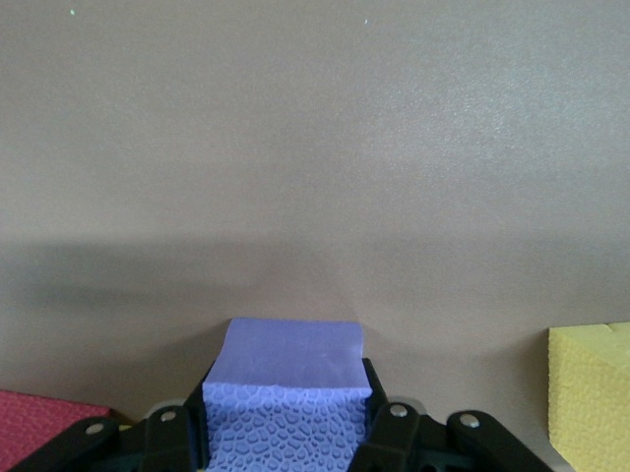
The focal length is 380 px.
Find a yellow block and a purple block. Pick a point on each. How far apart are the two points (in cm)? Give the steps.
Yellow block: pixel (589, 356), depth ≈ 15.5 cm
Purple block: pixel (287, 390), depth ≈ 11.0 cm
Gap in the image plane ≈ 12.0 cm
Depth gap = 15.5 − 11.0 = 4.5 cm
Distance = √(gap in the image plane² + depth gap²) = √(12.0² + 4.5²) = 12.8 cm
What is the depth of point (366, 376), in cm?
13.8
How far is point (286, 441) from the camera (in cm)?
10.8
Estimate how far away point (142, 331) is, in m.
0.176
